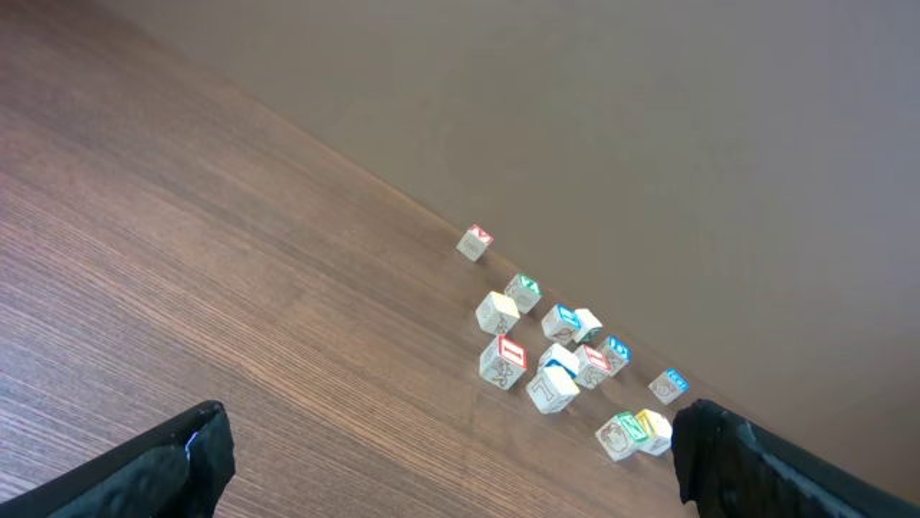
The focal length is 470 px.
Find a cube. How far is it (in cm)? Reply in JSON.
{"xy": [503, 359], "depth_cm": 40.2}
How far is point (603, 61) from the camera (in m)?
0.530
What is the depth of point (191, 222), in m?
0.356
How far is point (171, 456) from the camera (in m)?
0.075
